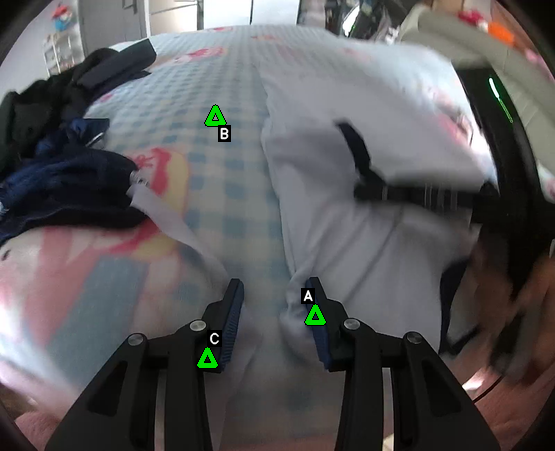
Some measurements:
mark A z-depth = 8.9cm
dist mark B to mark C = 21.6cm
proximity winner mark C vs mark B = Mark C
